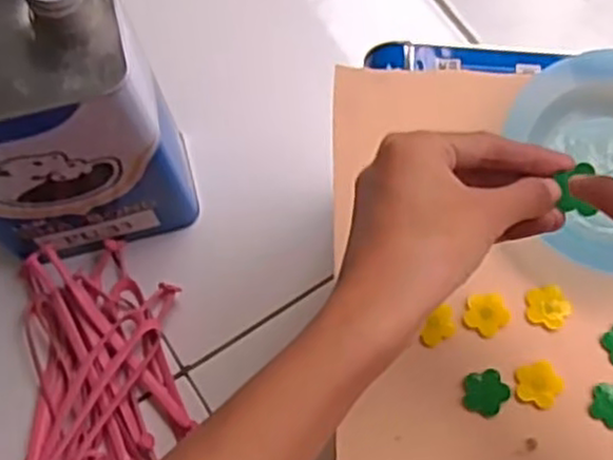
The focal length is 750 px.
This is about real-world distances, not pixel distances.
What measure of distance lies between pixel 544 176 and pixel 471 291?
0.094 m

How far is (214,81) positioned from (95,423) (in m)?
0.315

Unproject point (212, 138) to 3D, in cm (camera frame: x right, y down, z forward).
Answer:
(-8.5, -8.2, 69.0)

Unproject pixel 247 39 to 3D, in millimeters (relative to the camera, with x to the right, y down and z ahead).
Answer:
(-54, -176, 707)

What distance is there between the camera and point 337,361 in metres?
0.254

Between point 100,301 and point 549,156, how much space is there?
1.432ft

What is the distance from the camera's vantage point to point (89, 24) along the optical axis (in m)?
0.483

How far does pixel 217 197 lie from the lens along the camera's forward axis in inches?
27.14

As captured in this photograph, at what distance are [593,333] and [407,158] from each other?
6.54 inches

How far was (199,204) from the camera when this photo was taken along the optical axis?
2.243ft

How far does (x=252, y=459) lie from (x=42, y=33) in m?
0.346

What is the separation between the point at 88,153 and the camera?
52.7cm

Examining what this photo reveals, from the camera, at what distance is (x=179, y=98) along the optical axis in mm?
679

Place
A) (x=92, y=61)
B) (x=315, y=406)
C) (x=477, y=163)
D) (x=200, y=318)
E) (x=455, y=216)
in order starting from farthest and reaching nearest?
(x=200, y=318)
(x=92, y=61)
(x=477, y=163)
(x=455, y=216)
(x=315, y=406)

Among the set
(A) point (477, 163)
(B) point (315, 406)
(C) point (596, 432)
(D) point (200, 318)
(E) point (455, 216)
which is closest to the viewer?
(B) point (315, 406)

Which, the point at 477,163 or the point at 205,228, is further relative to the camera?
the point at 205,228

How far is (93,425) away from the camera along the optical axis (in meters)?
0.604

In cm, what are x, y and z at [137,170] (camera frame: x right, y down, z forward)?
(-12.4, -4.3, 56.0)

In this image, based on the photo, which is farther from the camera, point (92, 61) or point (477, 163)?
point (92, 61)

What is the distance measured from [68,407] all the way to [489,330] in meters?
0.382

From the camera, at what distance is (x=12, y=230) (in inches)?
23.24

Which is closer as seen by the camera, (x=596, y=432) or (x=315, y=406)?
(x=315, y=406)

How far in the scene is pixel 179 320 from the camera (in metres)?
0.654
